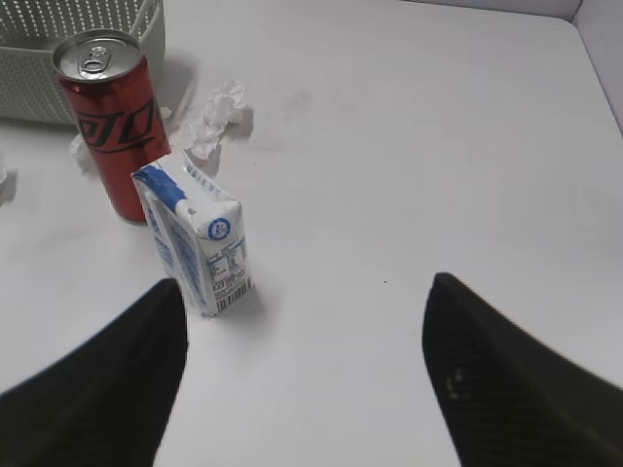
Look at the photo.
Q: Which is the more distant of the table at pixel (409, 146) and the milk at pixel (196, 234)? Format: JSON
A: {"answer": "table"}
Q: Now determine: point (270, 57) or point (2, 299), which is farther from the camera? Format: JSON
A: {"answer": "point (270, 57)"}
Q: Can you estimate how far the table at pixel (409, 146) is from the milk at pixel (196, 234)? (Unit: millimetres) Format: JSON
A: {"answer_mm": 265}
Q: Figure out whether point (233, 310) or point (341, 83) is nearer the camera. Format: JSON
A: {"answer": "point (233, 310)"}
Q: how far between point (270, 57) and point (341, 83)
(Unit: millimetres) Format: JSON
A: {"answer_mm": 88}
Q: Which is closer: point (471, 395), point (6, 149)? Format: JSON
A: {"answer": "point (471, 395)"}
Q: Tell me the distance from the viewpoint to point (299, 342). (Unit: millimetres) Format: JSON
A: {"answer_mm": 332}
